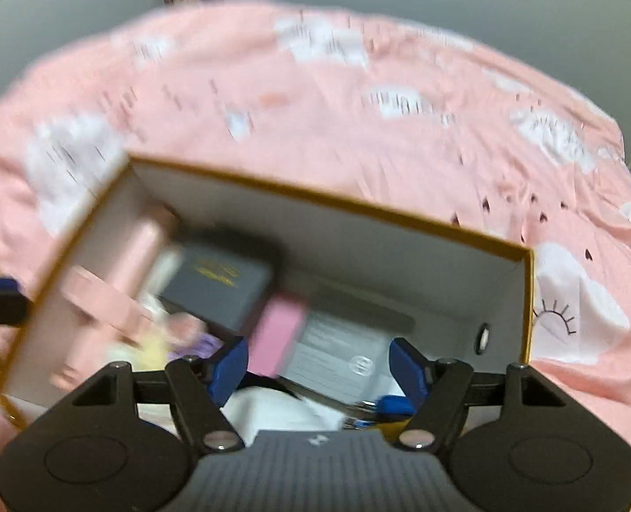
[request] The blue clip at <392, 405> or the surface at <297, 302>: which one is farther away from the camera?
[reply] surface at <297, 302>
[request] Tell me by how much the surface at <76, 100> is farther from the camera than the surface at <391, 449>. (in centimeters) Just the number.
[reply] 37.5
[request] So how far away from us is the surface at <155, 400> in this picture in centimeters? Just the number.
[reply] 8.0
